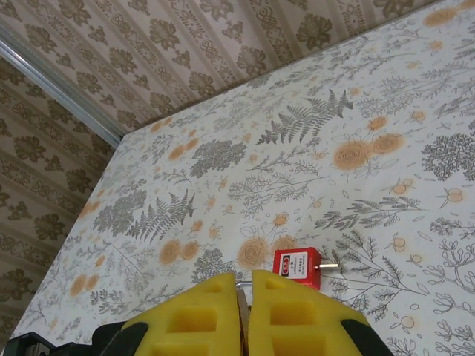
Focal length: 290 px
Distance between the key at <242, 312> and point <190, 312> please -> 13 mm
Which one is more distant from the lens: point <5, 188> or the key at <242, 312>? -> point <5, 188>
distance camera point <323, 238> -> 316 mm
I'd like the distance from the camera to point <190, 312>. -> 71 mm
